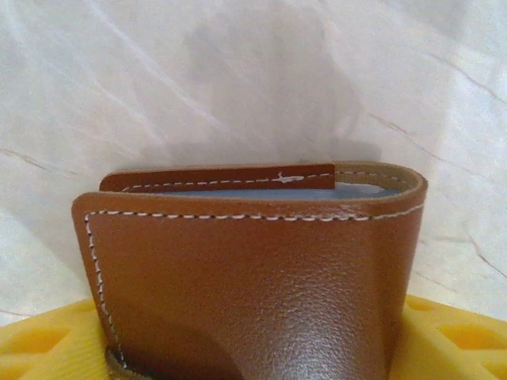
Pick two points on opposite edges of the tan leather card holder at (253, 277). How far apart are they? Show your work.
Physical span ≈ 6.6 cm
Opposite edges: (85, 271), (409, 271)
Apparent span = 409 - 85 = 324 px
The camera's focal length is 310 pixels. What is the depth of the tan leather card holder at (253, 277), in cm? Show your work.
Distance from the camera = focal length * physical span / apparent span = 310 * 6.6 / 324 = 6.3 cm
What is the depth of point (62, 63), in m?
0.069
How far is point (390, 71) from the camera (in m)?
0.069
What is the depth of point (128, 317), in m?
0.066
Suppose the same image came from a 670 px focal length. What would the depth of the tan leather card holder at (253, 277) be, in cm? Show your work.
Distance from the camera = focal length * physical span / apparent span = 670 * 6.6 / 324 = 13.6 cm
